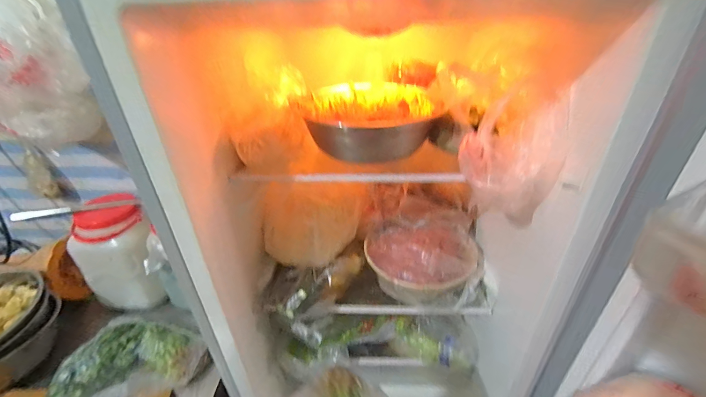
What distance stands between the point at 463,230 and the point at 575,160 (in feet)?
0.933

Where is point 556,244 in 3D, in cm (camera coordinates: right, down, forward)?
(22.8, 5.2, 35.2)

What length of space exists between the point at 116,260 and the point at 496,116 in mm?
947

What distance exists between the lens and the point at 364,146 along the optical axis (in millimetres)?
453

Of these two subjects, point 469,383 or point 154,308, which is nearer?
point 469,383

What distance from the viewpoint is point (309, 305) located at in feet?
1.657

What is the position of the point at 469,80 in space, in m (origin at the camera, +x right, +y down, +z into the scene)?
(0.156, -0.158, 0.423)

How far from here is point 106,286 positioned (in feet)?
2.833

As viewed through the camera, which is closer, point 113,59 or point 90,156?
point 113,59

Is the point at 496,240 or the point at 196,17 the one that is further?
the point at 496,240

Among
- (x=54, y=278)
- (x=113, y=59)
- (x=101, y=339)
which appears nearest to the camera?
(x=113, y=59)

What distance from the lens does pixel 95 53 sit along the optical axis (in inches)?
10.12

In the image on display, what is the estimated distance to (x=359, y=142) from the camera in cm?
45.0

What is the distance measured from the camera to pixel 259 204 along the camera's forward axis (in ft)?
1.666

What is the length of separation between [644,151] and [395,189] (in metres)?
0.418

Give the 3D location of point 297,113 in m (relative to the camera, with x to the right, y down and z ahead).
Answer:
(-0.080, -0.124, 0.460)

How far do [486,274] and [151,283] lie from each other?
0.866m

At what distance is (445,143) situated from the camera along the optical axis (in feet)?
1.459

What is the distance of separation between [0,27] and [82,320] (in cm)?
80.6

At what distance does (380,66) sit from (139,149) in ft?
1.627

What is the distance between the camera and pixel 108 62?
260 mm

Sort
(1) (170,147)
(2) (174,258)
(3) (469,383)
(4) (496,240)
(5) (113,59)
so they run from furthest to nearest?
(3) (469,383) → (4) (496,240) → (2) (174,258) → (1) (170,147) → (5) (113,59)

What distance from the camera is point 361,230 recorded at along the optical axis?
59.7cm
